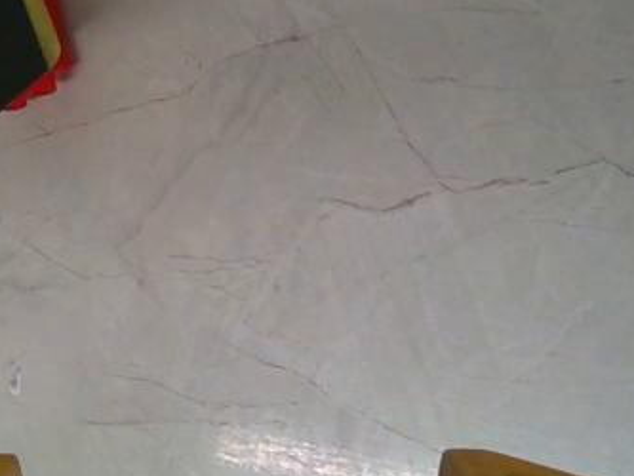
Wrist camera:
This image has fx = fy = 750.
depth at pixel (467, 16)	18.4 centimeters
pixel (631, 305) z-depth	17.7 centimeters
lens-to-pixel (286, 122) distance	20.7 centimeters
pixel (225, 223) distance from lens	21.8 centimeters
